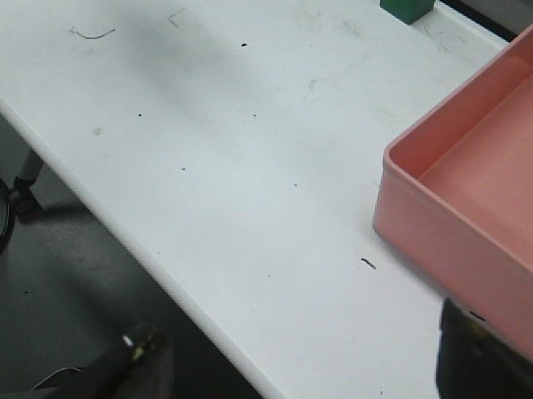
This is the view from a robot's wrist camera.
Input: In the approach direction, what's the distance between the fingertips and the pink bin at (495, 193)?
Output: 13.5 inches
Input: Left of the end effector or right of it, where's the pink bin?
Output: right
